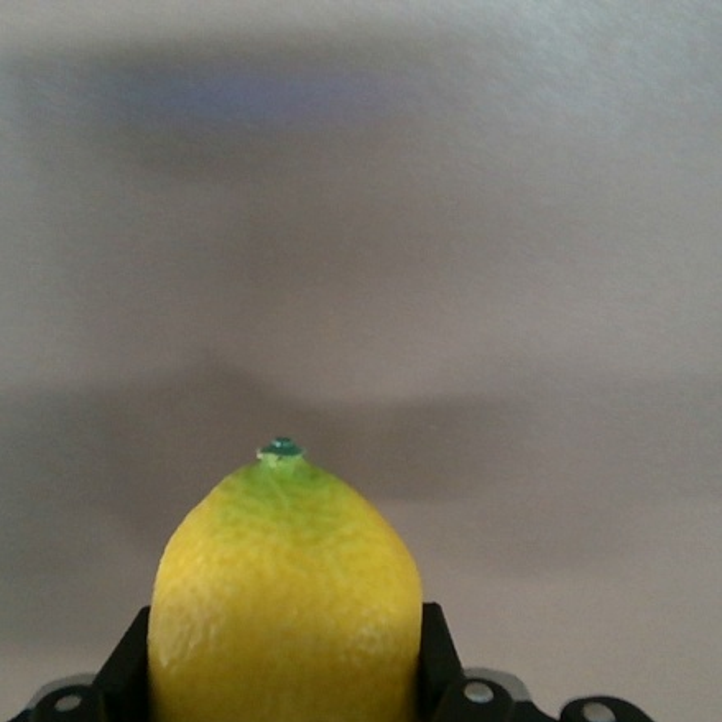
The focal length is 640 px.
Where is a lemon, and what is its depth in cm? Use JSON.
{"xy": [283, 645], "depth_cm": 11.2}
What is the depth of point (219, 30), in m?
0.16
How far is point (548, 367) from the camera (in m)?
0.20
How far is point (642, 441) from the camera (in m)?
0.20
